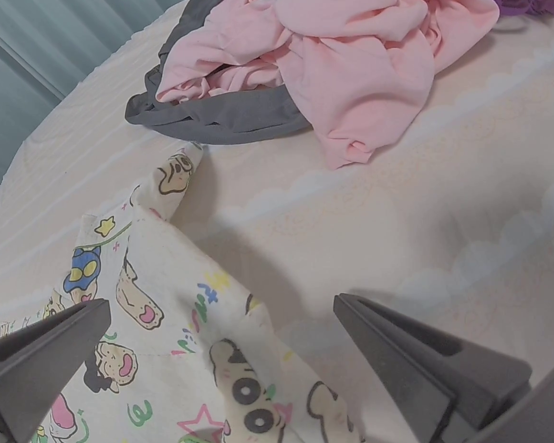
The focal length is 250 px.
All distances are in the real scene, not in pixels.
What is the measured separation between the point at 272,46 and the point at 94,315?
0.193m

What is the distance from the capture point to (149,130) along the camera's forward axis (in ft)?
0.818

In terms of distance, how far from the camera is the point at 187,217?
170 mm

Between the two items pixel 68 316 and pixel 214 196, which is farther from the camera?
pixel 214 196

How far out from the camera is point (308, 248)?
0.434 feet

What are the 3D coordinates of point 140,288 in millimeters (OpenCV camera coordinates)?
(-72, 39, 120)

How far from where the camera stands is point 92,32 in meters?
0.776

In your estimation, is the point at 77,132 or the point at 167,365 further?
the point at 77,132

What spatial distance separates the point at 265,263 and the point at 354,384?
7.3 centimetres

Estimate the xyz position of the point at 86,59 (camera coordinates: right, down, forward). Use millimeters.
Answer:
(-995, -856, 871)

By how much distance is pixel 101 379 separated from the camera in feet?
0.425

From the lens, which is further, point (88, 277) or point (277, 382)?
point (88, 277)

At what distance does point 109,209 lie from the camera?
21.0cm

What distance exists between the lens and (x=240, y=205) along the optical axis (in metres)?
0.158

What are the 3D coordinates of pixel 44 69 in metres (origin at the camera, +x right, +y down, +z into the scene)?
(-1.254, -0.816, 0.791)

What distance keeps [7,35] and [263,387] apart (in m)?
1.754

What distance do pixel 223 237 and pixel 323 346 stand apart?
0.274 ft

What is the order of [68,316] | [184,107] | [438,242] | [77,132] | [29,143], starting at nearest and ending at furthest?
[68,316] → [438,242] → [184,107] → [77,132] → [29,143]

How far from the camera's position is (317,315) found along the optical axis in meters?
0.117

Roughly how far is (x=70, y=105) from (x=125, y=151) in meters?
0.705

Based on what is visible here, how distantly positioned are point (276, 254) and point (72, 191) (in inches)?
12.46

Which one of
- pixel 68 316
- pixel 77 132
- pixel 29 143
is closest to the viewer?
pixel 68 316

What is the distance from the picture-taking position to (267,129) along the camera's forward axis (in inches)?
6.51
